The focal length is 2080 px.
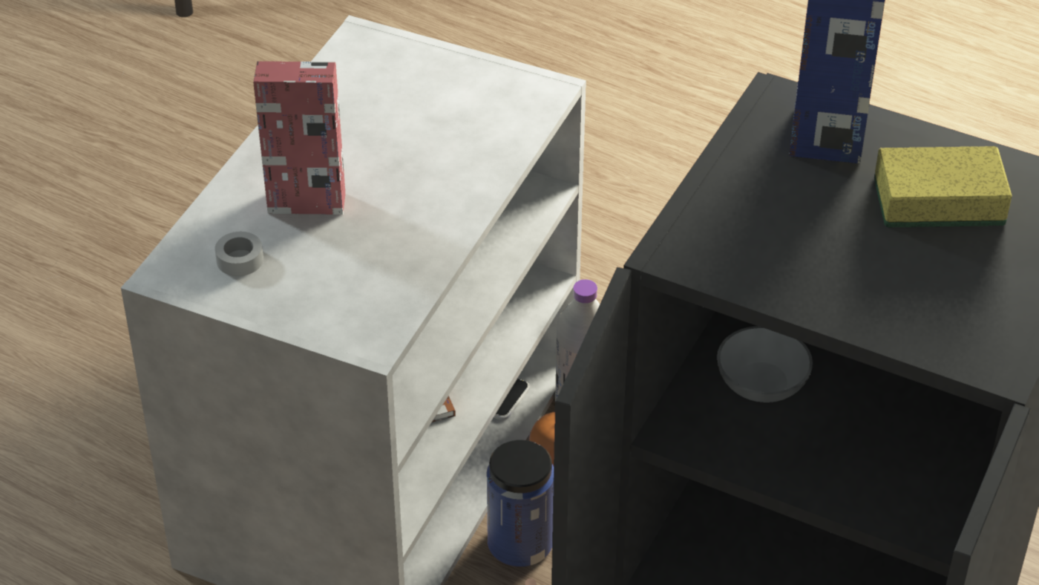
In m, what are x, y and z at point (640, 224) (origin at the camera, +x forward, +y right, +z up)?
(3.000, 0.175, 0.098)

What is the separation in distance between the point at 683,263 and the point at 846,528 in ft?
1.015

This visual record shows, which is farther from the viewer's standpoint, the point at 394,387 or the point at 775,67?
the point at 775,67

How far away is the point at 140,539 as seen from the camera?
2.581 meters

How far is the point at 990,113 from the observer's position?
3184mm

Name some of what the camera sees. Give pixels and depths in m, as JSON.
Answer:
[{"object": "jar", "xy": [519, 502], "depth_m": 2.460}]

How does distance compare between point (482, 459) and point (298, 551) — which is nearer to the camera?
point (298, 551)

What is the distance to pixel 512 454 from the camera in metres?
2.479

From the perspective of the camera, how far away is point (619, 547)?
2.159 meters

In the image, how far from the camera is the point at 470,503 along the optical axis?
8.555 feet

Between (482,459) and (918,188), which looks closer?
(918,188)

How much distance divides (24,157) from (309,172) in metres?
0.990

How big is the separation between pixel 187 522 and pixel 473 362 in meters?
0.398

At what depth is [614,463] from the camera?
2029 millimetres

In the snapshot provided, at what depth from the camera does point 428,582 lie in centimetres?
251.8

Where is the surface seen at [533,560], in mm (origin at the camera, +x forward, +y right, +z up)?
(2541, 18, -327)

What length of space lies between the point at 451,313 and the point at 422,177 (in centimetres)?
17.0

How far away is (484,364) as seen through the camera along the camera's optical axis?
2566mm
